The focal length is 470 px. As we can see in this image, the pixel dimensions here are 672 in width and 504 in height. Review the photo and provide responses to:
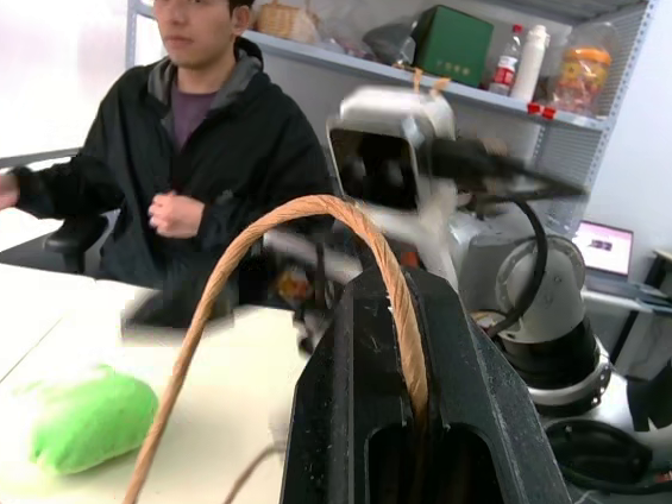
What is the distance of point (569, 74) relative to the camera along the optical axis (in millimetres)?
1455

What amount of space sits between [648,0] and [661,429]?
5.023 feet

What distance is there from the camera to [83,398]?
0.345 meters

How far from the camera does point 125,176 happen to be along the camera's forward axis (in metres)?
0.916

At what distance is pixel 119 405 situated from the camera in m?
0.356

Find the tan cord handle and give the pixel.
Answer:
(320,208)

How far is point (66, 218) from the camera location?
983mm

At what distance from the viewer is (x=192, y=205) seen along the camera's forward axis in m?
0.893

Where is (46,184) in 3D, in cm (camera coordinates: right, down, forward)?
(-57.2, -13.3, 93.0)

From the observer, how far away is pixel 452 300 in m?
0.075

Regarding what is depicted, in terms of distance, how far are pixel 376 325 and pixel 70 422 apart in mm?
346

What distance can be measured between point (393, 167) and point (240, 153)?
2.427 feet

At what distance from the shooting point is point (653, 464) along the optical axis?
283 millimetres

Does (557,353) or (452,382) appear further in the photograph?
(557,353)

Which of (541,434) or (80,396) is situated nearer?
(541,434)

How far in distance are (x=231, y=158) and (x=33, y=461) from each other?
0.653 metres

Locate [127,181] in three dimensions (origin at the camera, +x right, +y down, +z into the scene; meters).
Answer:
(-0.404, -0.138, 0.916)

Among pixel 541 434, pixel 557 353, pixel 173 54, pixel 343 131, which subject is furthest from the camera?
pixel 173 54
